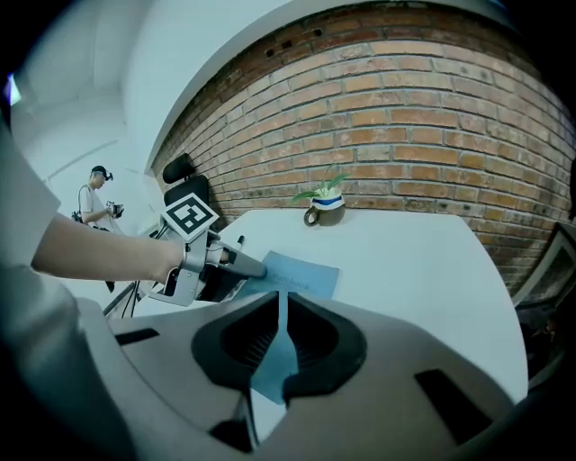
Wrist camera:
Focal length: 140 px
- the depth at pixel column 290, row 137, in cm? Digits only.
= 47.8
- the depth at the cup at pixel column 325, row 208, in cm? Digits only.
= 33.0
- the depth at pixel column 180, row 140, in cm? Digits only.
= 80.8
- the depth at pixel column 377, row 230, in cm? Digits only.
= 29.9
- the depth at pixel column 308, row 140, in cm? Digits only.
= 45.4
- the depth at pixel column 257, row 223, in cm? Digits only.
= 49.0
